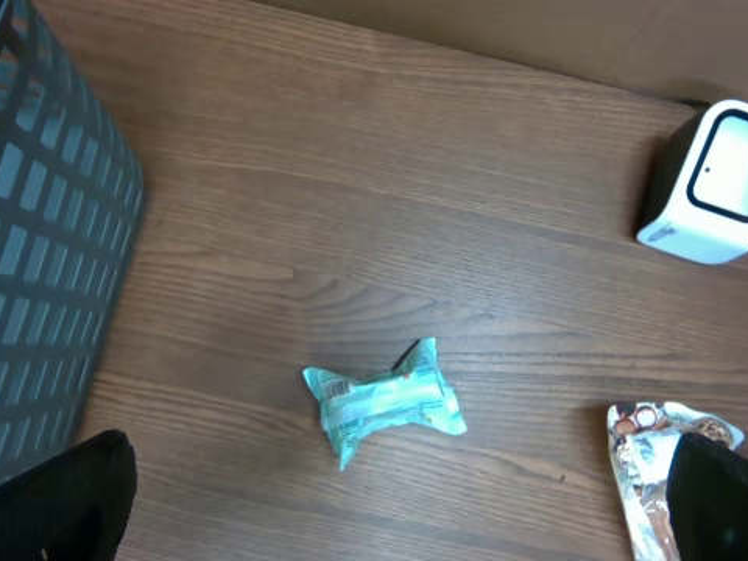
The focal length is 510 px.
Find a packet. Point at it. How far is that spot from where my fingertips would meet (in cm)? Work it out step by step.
Where the fingertips would meet: at (390, 461), depth: about 9.5 cm
Packet: at (404, 396), depth: about 40.7 cm
Forward = object depth - fingertip depth = 40.7 - 9.5 = 31.2 cm
Right of the fingertips: about 0.8 cm
Down from the fingertips: about 5.8 cm
Distance = sqrt(forward^2 + right^2 + down^2) = sqrt(31.2^2 + 0.8^2 + 5.8^2) = 31.7 cm
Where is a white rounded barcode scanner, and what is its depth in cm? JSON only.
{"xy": [733, 148], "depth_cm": 42.2}
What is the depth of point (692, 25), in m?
0.420
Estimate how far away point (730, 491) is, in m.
0.073
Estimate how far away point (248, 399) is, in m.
0.441
